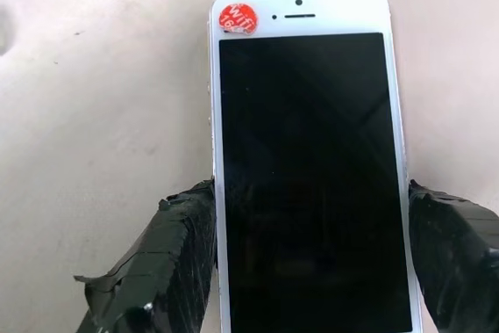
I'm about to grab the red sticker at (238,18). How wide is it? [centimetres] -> 1.2 centimetres
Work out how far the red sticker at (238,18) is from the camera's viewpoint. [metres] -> 0.105 metres
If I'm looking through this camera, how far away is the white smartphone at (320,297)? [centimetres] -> 9.3 centimetres
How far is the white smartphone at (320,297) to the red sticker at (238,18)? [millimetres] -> 85 millimetres
